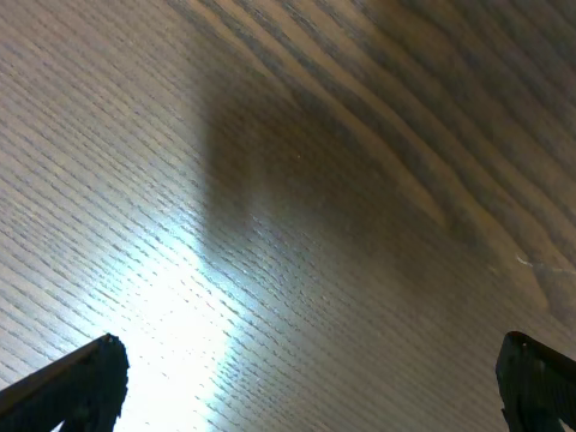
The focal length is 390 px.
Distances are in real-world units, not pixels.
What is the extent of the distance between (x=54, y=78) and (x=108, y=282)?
0.080 m

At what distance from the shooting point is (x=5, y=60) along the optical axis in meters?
0.145

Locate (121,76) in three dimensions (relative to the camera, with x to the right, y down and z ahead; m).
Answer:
(-0.061, -0.052, 0.146)

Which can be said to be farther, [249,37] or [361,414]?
[361,414]

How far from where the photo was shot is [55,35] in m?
0.143

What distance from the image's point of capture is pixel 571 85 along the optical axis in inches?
5.92

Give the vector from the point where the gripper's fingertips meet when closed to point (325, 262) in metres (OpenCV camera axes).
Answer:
(0.013, -0.015, 0.065)

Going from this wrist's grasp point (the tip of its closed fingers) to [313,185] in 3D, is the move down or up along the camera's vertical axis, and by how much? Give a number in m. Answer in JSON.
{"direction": "up", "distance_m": 0.046}

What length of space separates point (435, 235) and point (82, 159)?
0.469 ft

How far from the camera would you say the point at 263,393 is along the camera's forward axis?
0.169 metres

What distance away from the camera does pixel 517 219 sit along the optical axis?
0.159 meters

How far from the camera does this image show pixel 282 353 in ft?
0.547

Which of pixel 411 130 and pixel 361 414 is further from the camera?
pixel 361 414

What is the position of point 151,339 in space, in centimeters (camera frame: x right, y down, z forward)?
(-5.7, 5.1, 16.4)

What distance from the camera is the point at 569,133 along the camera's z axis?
0.504 feet

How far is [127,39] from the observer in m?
0.144

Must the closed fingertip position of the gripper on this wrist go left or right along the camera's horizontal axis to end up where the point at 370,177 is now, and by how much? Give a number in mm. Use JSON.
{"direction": "right", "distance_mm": 30}

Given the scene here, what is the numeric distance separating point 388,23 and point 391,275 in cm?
9.9

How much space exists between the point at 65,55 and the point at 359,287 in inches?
5.64

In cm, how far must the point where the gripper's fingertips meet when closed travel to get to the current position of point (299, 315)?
6.9

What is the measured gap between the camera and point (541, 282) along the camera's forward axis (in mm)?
164

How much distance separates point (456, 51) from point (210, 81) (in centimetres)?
9.5

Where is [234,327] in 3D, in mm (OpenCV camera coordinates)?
(-22, 47, 164)

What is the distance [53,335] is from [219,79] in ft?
0.405
